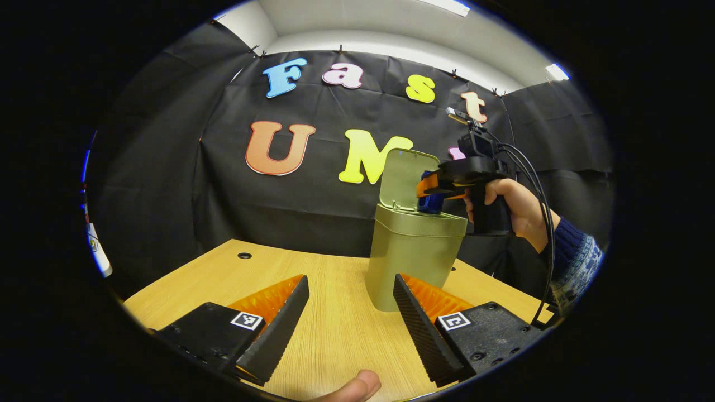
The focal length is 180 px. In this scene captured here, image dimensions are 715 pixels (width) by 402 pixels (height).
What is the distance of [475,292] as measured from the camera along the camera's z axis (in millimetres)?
403

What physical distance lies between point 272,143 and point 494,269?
1366mm

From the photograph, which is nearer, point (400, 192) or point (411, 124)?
point (400, 192)

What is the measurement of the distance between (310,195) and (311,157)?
18.4 centimetres

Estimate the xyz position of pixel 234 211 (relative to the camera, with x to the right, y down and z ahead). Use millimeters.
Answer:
(-509, 27, 630)

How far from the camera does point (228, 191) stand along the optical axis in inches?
24.01

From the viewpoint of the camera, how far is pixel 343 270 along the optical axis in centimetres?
53.0

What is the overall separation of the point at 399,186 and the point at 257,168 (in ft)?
1.856

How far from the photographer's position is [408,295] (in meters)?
0.108

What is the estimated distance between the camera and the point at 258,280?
0.374 m

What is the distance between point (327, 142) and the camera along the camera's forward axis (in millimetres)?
730

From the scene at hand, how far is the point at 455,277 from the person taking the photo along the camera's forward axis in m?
0.528

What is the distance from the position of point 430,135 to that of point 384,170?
1.906 ft

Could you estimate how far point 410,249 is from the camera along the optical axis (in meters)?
0.303

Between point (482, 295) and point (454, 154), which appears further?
point (454, 154)

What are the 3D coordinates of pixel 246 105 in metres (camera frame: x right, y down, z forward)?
(-0.521, -0.546, 0.605)

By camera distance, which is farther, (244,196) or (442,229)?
(244,196)
